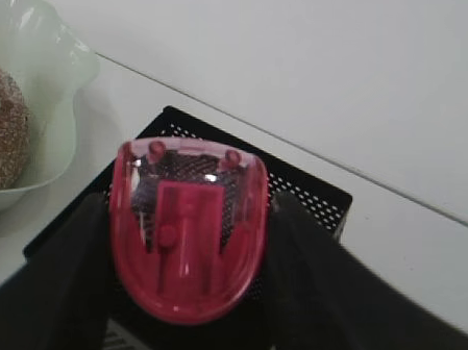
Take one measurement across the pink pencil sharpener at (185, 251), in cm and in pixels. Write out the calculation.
Actual size: about 3.9 cm
Endpoints: (181, 324), (192, 139)
Apparent size = sqrt((192 - 181)^2 + (324 - 139)^2) = 185 px
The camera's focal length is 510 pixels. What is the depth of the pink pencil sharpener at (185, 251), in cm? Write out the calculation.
Depth = focal length * actual size / apparent size = 510 * 3.9 / 185 = 10.8 cm
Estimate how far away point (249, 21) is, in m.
0.41
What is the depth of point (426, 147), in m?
0.31
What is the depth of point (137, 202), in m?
0.11
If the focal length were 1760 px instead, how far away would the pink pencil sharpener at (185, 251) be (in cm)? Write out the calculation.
Depth = focal length * actual size / apparent size = 1760 * 3.9 / 185 = 37.1 cm
